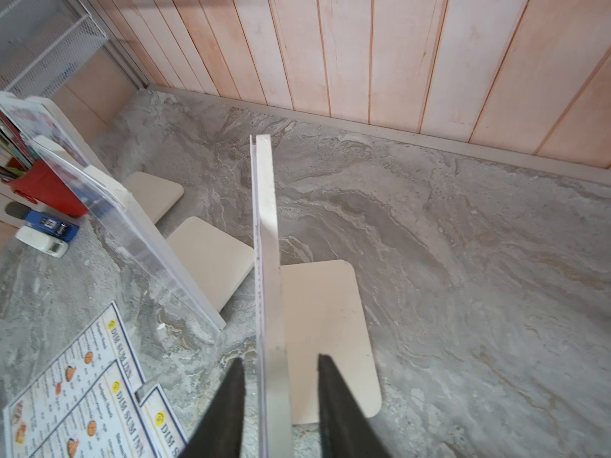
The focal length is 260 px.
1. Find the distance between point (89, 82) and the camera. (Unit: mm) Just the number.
576
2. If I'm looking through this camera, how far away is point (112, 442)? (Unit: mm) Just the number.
294
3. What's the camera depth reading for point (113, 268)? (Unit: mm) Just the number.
409
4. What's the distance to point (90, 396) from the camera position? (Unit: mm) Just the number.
323
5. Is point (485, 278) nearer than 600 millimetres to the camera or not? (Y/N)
Y
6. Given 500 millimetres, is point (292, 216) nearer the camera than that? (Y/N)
Y
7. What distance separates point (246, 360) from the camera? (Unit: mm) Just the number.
300
